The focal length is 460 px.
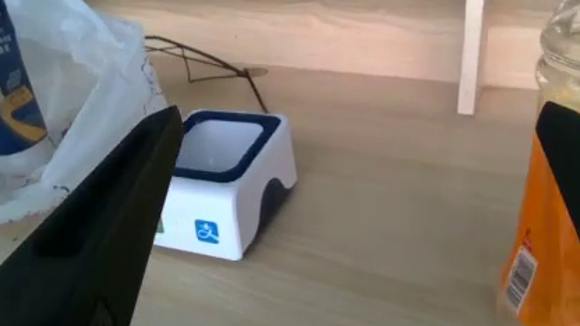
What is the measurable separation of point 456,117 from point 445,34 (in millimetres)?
123

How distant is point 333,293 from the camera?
337 mm

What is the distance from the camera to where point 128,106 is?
1.473 feet

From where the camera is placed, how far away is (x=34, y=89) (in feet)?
1.765

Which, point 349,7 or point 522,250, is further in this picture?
point 349,7

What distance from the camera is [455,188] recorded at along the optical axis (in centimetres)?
40.5

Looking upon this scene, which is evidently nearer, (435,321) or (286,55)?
(435,321)

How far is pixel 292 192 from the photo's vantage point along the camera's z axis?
43.9 centimetres

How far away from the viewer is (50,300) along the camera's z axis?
0.071 m

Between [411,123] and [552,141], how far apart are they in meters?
0.417

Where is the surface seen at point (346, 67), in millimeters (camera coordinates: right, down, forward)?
(85, -142, 662)

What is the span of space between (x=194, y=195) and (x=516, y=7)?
0.428 metres

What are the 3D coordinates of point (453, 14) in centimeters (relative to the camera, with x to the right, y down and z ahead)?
(20.7, -18.7, 54.4)

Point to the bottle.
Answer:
(570,252)

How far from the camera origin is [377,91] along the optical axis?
1.961ft

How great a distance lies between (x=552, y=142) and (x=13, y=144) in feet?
1.651

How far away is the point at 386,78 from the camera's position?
2.056 ft

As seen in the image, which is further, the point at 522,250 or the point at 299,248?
the point at 299,248
